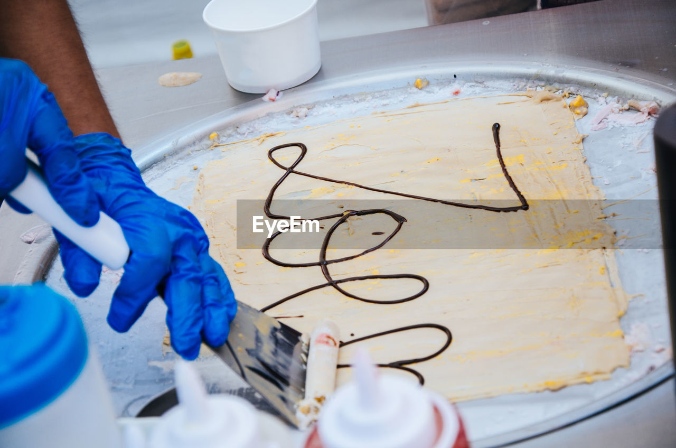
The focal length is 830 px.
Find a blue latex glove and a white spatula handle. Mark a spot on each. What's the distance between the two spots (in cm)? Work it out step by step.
Blue latex glove: at (151, 253), depth ≈ 57.5 cm
White spatula handle: at (80, 235), depth ≈ 53.6 cm
Difference across the image ≈ 4.0 cm
Depth difference = 57.5 − 53.6 = 3.9 cm
Straight-line distance = √(difference across the image² + depth difference²) = √(4.0² + 3.9²) = 5.6 cm
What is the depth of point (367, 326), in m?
0.667
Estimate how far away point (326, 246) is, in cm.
75.4
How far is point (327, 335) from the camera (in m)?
0.629
